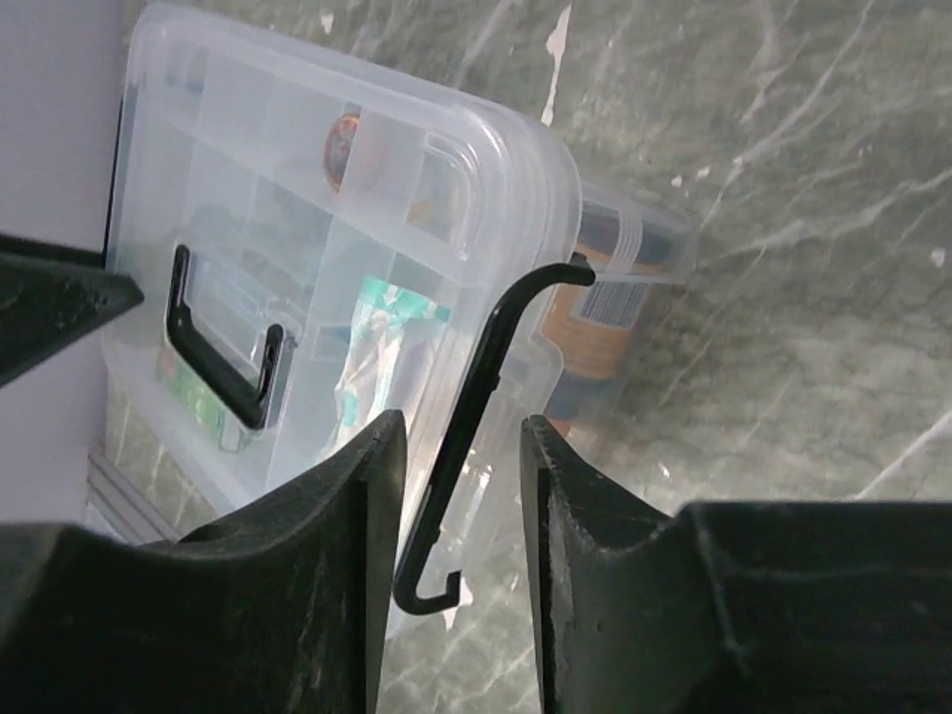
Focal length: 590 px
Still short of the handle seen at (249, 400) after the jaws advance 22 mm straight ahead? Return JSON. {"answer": true}
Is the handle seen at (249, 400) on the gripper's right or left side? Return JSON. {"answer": "left"}
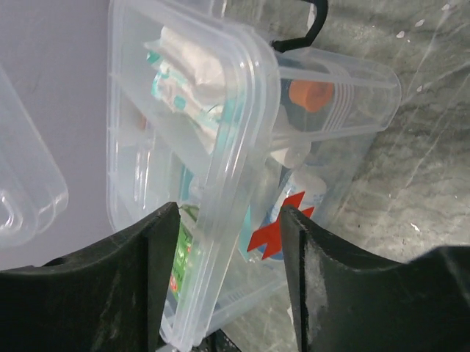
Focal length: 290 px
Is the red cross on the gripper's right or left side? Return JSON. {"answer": "right"}
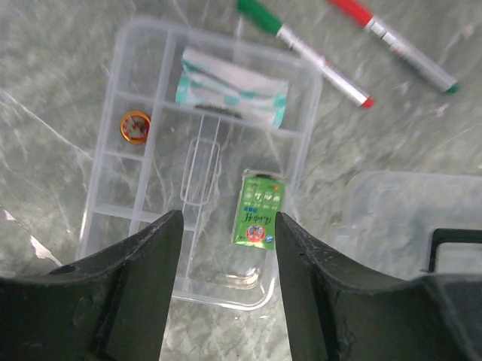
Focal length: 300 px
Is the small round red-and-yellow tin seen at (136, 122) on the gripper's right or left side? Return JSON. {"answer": "left"}
